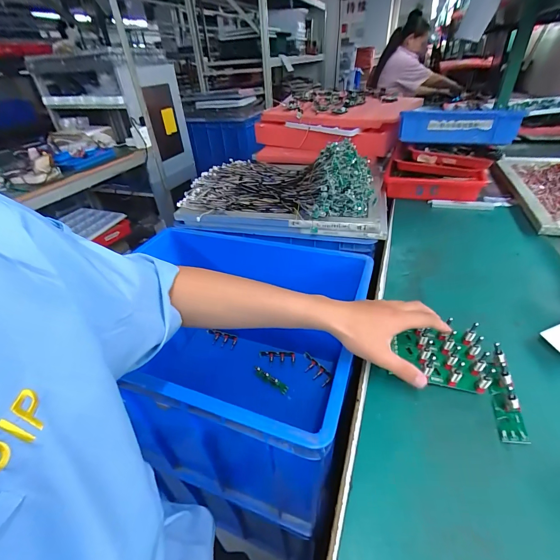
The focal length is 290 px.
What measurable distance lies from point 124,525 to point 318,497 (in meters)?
0.483

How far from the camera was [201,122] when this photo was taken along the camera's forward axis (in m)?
2.303

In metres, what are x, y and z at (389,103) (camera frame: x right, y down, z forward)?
(0.400, -0.644, 1.078)

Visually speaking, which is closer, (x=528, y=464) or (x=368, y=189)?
(x=528, y=464)

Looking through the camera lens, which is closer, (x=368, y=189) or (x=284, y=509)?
(x=284, y=509)

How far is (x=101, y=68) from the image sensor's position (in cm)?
145.1

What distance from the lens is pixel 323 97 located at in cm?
118.4

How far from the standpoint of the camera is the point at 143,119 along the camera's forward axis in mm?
1400

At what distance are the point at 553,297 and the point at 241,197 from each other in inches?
28.04

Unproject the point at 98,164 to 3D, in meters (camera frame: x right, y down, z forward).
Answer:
(-0.797, -0.510, 1.298)

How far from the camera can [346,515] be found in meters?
0.280

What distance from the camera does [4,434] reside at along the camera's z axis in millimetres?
159

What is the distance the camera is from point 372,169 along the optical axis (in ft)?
3.409

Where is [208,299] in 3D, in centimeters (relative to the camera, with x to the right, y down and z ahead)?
(-9.3, 2.5, 38.4)

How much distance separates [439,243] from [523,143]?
102.5 cm

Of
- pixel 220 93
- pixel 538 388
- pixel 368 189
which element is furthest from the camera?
pixel 220 93

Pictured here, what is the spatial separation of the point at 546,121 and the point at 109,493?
1.763m

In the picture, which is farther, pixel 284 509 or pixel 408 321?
pixel 284 509

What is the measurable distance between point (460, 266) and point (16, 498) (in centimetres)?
64.0

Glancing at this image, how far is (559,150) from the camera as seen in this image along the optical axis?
1.202 meters

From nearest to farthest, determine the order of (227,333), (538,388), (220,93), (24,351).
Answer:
(24,351) → (538,388) → (227,333) → (220,93)

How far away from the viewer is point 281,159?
3.903 ft

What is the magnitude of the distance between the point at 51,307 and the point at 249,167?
3.111 ft
